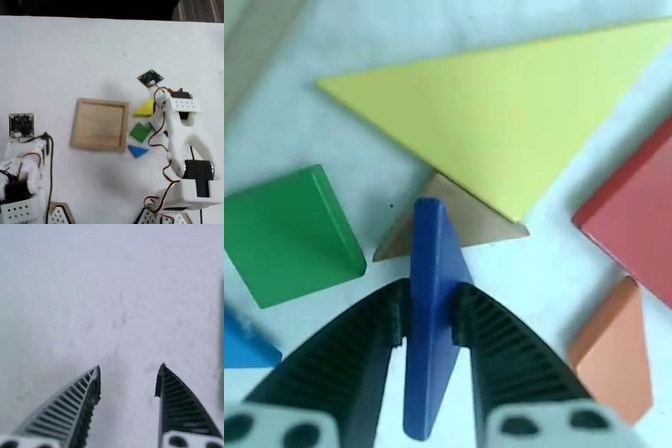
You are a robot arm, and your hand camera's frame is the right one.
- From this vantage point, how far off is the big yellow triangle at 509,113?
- Along the camera's viewing axis, the big yellow triangle at 509,113 is 11.3 cm out.
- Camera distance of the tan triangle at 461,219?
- The photo places the tan triangle at 461,219 at a depth of 12.3 cm.
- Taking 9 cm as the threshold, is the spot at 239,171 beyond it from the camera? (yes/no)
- yes
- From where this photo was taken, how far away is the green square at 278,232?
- Along the camera's viewing axis, the green square at 278,232 is 11.7 cm out.
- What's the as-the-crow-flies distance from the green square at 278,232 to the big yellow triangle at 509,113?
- The distance from the green square at 278,232 to the big yellow triangle at 509,113 is 7.1 cm.
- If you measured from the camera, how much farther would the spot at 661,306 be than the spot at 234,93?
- The extra depth of the spot at 661,306 over the spot at 234,93 is 3.6 cm.
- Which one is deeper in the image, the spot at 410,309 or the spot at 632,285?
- Between the spot at 632,285 and the spot at 410,309, the greater distance from the camera belongs to the spot at 632,285.
